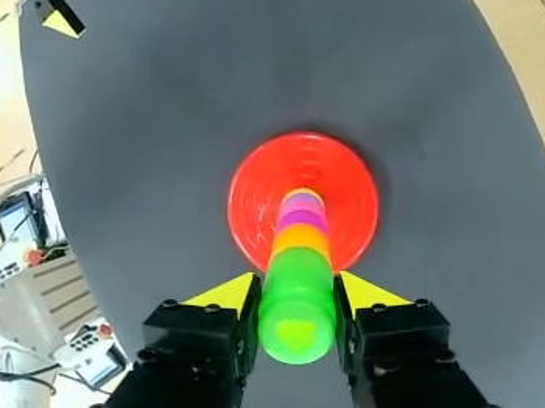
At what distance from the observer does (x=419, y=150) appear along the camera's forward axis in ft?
1.186

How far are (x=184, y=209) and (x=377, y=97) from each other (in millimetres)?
271

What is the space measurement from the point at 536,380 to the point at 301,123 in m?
0.585

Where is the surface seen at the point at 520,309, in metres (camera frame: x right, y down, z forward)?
(0.352, 0.171, 0.364)

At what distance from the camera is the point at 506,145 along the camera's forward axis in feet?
1.136

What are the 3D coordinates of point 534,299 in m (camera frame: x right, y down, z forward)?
(0.378, 0.161, 0.360)

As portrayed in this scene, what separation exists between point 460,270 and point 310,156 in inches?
9.59

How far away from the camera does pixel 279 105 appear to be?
375mm

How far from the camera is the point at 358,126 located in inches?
14.45

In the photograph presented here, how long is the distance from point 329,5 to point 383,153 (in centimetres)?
20.0

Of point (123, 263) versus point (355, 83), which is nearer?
point (355, 83)

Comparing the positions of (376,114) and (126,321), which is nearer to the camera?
(376,114)

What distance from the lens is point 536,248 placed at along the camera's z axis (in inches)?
13.92

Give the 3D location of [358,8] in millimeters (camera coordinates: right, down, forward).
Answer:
(105, -244, 351)

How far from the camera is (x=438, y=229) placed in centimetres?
36.8

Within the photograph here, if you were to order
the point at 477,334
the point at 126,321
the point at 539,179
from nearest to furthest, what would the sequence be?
1. the point at 539,179
2. the point at 477,334
3. the point at 126,321

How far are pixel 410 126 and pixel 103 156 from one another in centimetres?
40.0

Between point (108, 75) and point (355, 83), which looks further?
point (108, 75)

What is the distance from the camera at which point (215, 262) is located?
0.401m

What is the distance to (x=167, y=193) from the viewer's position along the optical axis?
400 millimetres

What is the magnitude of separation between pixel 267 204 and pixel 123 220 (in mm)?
201

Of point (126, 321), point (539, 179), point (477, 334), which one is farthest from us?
point (126, 321)

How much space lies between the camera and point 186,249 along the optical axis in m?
0.404
